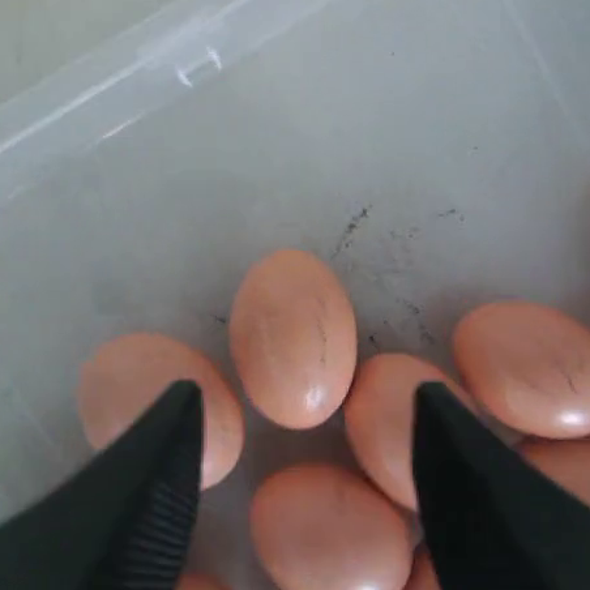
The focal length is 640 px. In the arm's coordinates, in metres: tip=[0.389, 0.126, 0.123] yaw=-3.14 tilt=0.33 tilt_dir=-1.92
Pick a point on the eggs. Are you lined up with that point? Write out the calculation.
Eggs: pixel (294, 340)
Where the gripper would land: (283, 347)
Gap right in the image ≈ 0.003 m
Gap up in the image ≈ 0.002 m
Image right, in the arm's axes = (cos(yaw), sin(yaw)) = (cos(-3.14), sin(-3.14)) = (-1.000, -0.002)
Image up, in the arm's axes = (-sin(yaw), cos(yaw)) = (0.002, -1.000)
Move = gap right · image right + gap up · image up = 0.003 · (-1.000, -0.002) + 0.002 · (0.002, -1.000) = (-0.003, -0.002) m
New position = tip + move = (0.389, 0.126) + (-0.003, -0.002) = (0.386, 0.124) m
Distance to move = √((-0.003)² + (-0.002)²) = 0.004 m
Lined up (within 0.02 m)? 0.004 < 0.02, so yes
